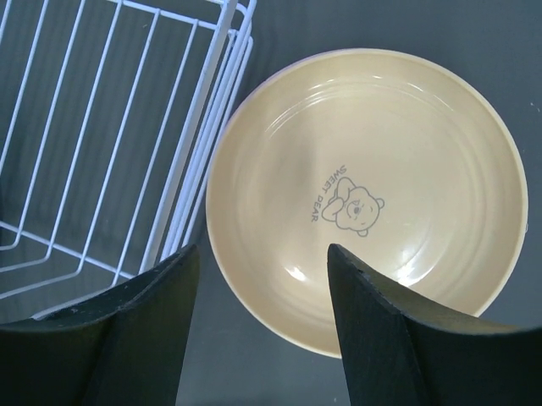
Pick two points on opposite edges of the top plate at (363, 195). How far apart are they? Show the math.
Real size ≈ 19.7 cm
Edge pixels: (210, 241), (516, 149)
Apparent size = √((516 − 210)² + (241 − 149)²) = 320 px
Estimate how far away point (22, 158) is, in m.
0.274
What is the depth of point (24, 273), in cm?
28.2
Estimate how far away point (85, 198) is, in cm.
26.9
